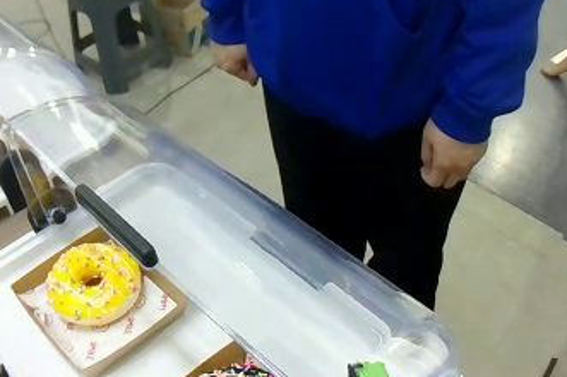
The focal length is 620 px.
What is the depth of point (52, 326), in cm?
58.7
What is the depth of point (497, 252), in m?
1.597
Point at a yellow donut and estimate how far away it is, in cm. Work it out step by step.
Location: (95, 281)
Edges: (47, 285), (141, 285)
Span in the image = 141 - 47 = 94 px
Actual span: about 9.6 cm
Depth = focal length * actual span / span in the image = 620 * 9.6 / 94 = 63.3 cm
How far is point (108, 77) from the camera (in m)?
2.571
